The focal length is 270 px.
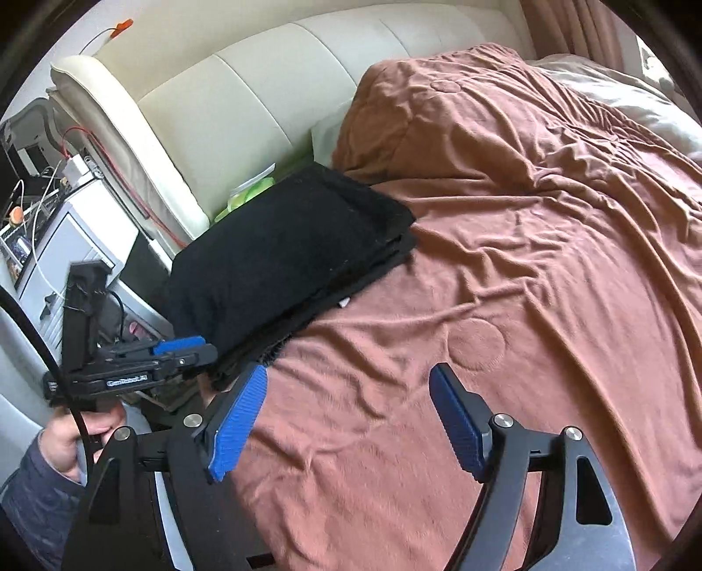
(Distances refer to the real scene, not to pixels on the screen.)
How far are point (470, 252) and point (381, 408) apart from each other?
200 mm

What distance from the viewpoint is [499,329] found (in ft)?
0.748

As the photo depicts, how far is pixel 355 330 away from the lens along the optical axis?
0.281m

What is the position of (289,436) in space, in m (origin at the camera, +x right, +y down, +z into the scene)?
(-0.053, 0.125, 0.225)

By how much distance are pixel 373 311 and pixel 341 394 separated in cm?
9.4

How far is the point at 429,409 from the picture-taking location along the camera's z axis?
8.13 inches

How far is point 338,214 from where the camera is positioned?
0.377 m

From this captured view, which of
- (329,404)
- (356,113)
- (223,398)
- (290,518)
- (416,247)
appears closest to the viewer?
(223,398)

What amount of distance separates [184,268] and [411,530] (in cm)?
50.3

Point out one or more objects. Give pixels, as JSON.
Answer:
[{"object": "white nightstand", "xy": [75, 237]}, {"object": "cream padded headboard", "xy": [263, 88]}, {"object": "pants", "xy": [290, 251]}]

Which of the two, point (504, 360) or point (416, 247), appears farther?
point (416, 247)

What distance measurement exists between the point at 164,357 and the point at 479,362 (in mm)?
305

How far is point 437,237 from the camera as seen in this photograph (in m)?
0.325

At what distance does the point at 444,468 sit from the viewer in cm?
17.1

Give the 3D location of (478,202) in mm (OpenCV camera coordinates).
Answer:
(182, -133, 340)

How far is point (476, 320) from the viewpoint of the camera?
243 millimetres

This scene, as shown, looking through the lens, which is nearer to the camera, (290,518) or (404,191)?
(290,518)

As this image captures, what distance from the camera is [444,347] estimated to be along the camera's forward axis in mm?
236
